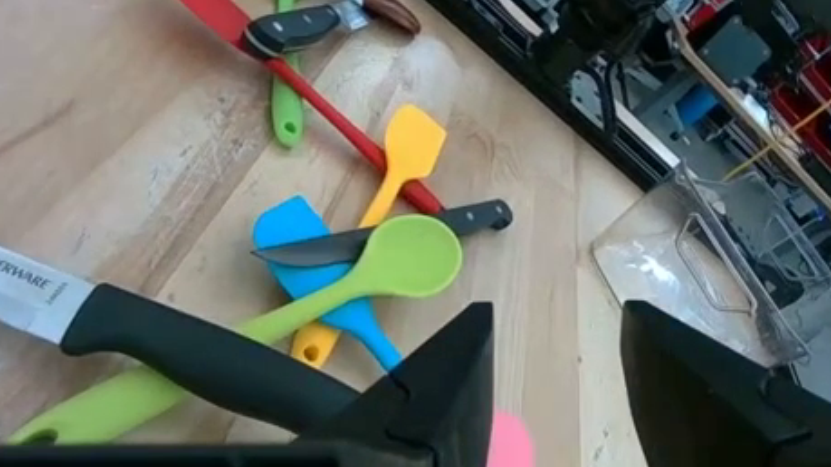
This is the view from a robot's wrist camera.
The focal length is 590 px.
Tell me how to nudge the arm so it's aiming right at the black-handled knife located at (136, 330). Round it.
Left 13 centimeters and down 4 centimeters.
